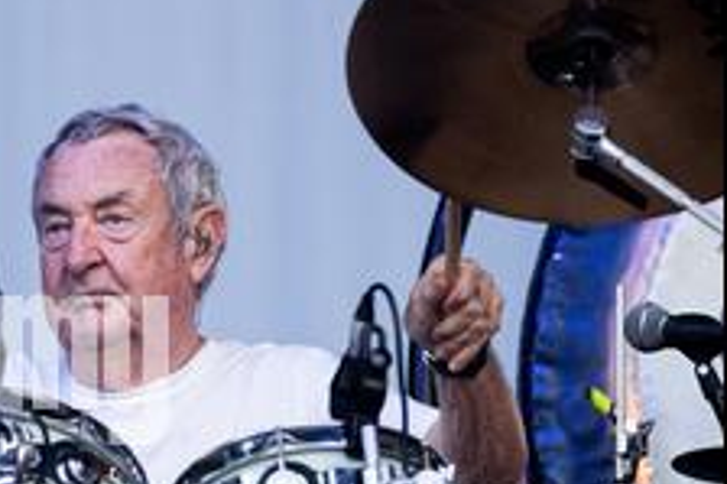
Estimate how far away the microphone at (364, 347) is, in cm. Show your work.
Edge pixels: (387, 289), (344, 426)
Real size across the line of sight ≈ 15.4 cm
Size in the image = sqrt((387 - 344)^2 + (426 - 289)^2) = 144 px
Focal length ≈ 4770 px
Distance from the camera = focal length * real size / size in the image = 4770 * 15.4 / 144 = 510.1 cm
